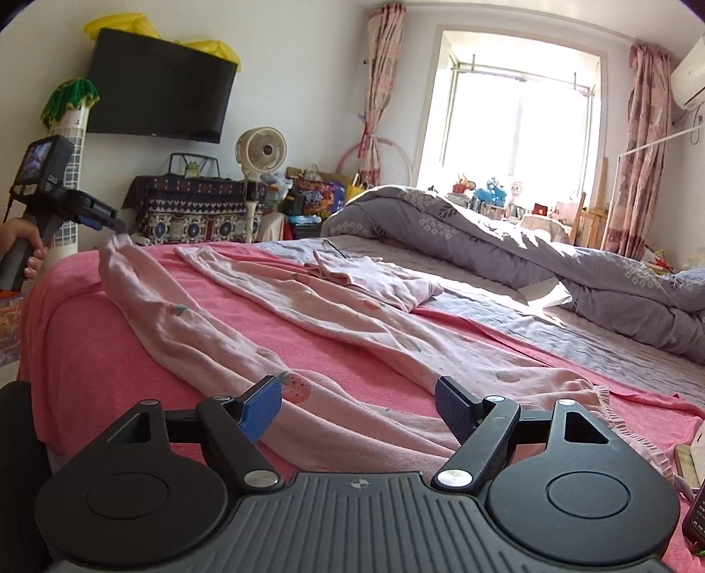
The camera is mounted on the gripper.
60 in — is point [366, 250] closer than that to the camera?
Yes.

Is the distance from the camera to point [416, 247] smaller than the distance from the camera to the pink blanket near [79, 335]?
No.

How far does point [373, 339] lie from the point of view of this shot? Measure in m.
Approximately 0.374 m.

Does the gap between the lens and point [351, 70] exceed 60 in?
Yes.

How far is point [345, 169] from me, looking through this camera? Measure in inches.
Roughly 109.9 in from the viewpoint.

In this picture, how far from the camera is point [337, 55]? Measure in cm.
Depth: 221.4 cm.

